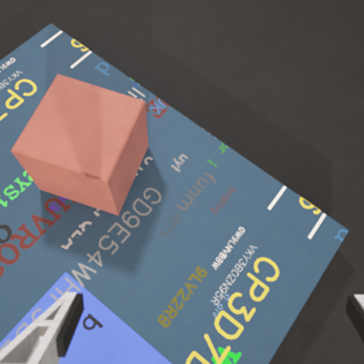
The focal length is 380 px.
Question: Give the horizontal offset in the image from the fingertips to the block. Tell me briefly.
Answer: 0.059 metres to the left.

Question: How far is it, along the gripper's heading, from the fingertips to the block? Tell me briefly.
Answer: 0.068 metres in the pointing direction.

